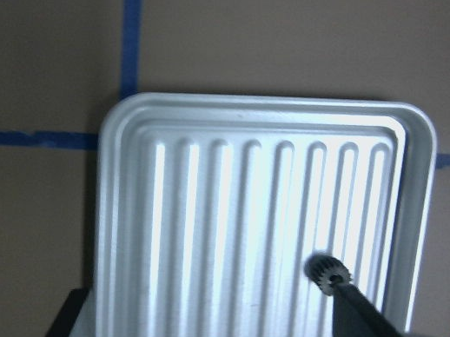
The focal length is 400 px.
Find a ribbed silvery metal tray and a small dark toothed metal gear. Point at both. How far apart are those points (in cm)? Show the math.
Ribbed silvery metal tray: at (222, 188), depth ≈ 24.5 cm
Small dark toothed metal gear: at (324, 269), depth ≈ 24.9 cm
Difference across the image ≈ 8.0 cm
Depth difference = 24.9 − 24.5 = 0.4 cm
Straight-line distance = √(difference across the image² + depth difference²) = √(8.0² + 0.4²) = 8.0 cm
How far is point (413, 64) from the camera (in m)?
0.248
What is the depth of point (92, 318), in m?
0.146
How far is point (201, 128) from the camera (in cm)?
23.9
